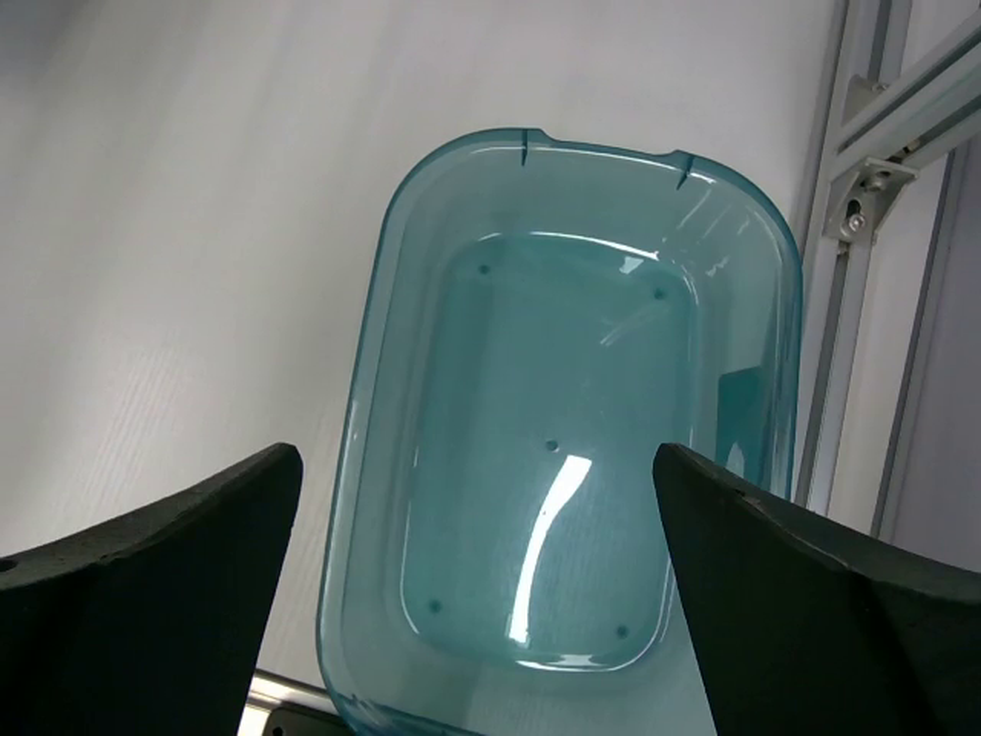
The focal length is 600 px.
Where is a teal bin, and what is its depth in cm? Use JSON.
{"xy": [580, 307], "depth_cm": 43.3}
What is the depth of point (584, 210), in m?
0.41
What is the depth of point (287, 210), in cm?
43.4
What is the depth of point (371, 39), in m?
0.45
